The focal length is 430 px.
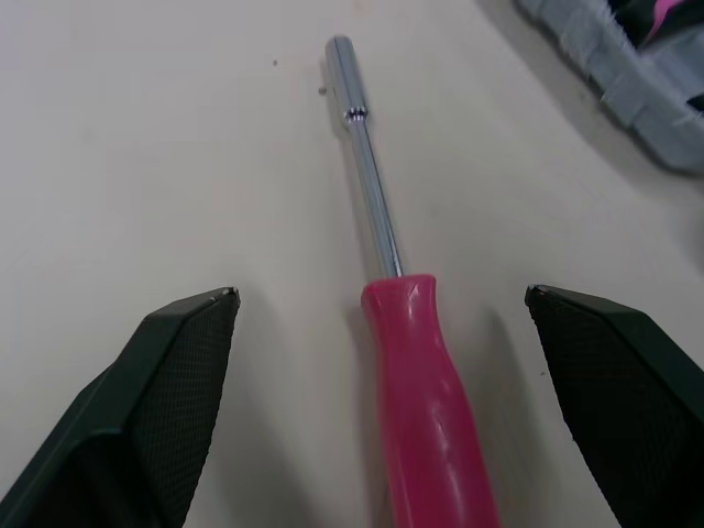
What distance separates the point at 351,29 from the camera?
15.8cm

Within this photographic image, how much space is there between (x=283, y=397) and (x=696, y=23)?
17.4 cm

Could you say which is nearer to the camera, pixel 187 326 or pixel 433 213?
pixel 187 326

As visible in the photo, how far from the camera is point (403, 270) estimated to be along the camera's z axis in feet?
0.39

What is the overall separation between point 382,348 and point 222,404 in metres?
0.04

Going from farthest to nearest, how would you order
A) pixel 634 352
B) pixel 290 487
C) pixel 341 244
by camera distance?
1. pixel 341 244
2. pixel 290 487
3. pixel 634 352

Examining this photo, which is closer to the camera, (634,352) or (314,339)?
(634,352)

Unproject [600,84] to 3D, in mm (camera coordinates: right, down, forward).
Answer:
(83, -59, 141)

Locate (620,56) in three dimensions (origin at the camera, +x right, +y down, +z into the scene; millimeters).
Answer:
(82, -63, 129)

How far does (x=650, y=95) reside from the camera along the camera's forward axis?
12.5cm

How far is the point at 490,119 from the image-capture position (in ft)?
0.47

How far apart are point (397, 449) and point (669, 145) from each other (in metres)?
0.12

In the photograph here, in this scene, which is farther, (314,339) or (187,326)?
(314,339)

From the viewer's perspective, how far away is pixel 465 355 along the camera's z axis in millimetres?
112

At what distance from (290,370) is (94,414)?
0.06m

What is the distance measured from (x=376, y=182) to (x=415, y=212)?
0.01 metres

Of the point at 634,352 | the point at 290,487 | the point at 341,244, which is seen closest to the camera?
the point at 634,352

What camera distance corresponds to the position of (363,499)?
99 millimetres

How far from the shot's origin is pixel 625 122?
5.33 inches

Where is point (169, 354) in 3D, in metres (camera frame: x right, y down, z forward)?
(-0.027, 0.014, 0.066)

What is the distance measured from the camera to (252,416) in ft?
0.34

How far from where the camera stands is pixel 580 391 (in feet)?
0.26
